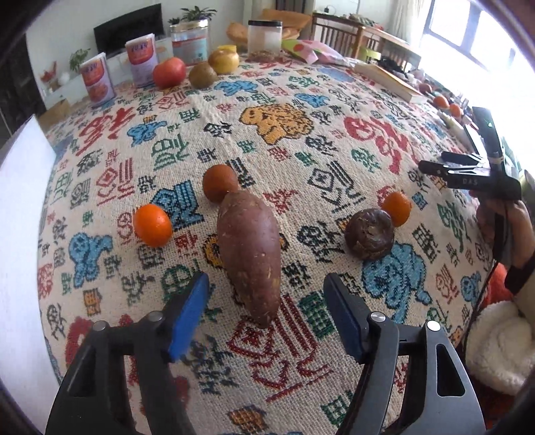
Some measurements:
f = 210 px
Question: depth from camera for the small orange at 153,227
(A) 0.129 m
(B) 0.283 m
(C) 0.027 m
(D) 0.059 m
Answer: A

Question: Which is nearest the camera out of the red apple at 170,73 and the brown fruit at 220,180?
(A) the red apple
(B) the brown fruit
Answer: B

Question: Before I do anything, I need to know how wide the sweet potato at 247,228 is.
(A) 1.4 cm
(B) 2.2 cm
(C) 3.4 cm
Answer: C

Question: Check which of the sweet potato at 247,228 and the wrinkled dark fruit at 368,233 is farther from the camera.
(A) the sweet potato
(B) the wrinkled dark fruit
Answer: B

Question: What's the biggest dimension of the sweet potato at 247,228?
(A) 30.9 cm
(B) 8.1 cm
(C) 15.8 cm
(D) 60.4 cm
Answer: B

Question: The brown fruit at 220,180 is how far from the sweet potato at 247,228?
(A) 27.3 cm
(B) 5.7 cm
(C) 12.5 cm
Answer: B

